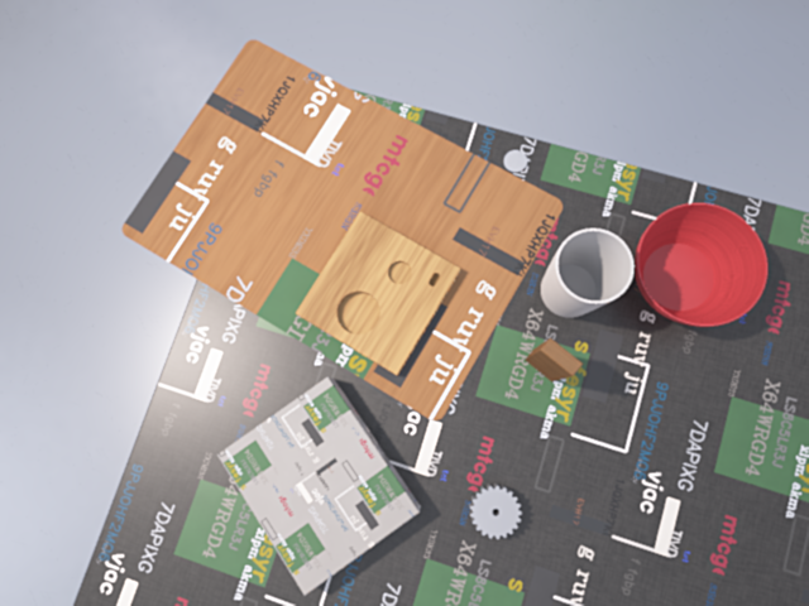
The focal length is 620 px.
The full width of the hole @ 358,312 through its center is 4 centimeters.
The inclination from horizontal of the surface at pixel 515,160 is 0°.
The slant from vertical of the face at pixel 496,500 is 90°.
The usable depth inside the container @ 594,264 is 10 centimeters.
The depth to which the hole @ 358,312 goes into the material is 1 centimeter.
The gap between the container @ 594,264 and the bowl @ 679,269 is 2 centimeters.
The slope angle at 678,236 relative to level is 58°.
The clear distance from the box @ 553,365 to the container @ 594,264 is 4 centimeters.
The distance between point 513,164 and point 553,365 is 23 centimeters.
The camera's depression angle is 79°.
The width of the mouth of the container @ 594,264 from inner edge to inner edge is 6 centimeters.
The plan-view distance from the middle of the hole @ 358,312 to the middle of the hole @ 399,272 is 6 centimeters.
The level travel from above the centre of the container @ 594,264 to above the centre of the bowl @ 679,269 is 11 centimeters.
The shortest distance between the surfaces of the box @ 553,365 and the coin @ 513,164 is 19 centimeters.
